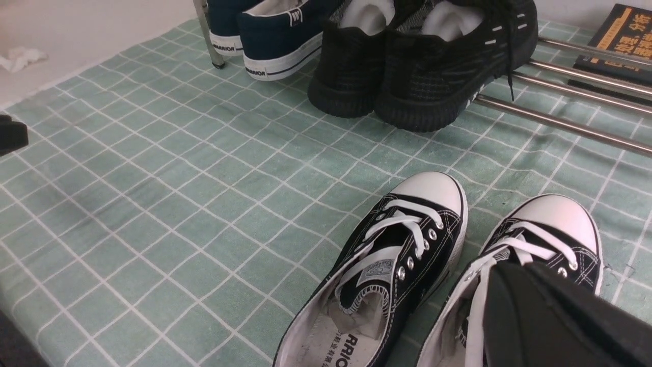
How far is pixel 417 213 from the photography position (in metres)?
0.39

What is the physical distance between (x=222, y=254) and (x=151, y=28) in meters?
0.61

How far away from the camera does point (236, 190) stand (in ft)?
1.72

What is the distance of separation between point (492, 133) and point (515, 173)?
0.236ft

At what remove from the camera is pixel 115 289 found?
0.44 m

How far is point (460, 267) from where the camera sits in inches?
16.34

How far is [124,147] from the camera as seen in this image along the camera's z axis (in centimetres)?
60.9

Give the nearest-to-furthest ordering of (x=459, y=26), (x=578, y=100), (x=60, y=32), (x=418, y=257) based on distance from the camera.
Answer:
(x=418, y=257), (x=459, y=26), (x=578, y=100), (x=60, y=32)

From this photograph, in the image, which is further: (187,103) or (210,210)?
(187,103)

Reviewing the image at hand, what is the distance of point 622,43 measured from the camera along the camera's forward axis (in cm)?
63.4

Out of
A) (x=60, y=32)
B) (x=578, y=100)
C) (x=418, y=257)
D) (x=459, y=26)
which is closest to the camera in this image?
(x=418, y=257)

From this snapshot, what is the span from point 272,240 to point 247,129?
0.20m

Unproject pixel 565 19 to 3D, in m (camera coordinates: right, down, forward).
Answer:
(0.390, -0.274, 0.755)

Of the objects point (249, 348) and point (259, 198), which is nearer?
point (249, 348)

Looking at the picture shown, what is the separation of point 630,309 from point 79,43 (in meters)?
0.93

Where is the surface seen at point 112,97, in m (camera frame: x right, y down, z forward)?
(-0.325, -0.138, 0.705)

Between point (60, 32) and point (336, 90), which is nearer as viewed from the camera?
point (336, 90)

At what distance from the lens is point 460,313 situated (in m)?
0.33

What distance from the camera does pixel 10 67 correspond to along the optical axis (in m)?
0.82

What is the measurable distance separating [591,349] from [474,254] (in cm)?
35.7

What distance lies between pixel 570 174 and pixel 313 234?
0.28m

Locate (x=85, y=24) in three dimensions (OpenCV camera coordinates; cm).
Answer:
(-48.0, -32.5, 92.6)

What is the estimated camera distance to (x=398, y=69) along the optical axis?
1.435 ft
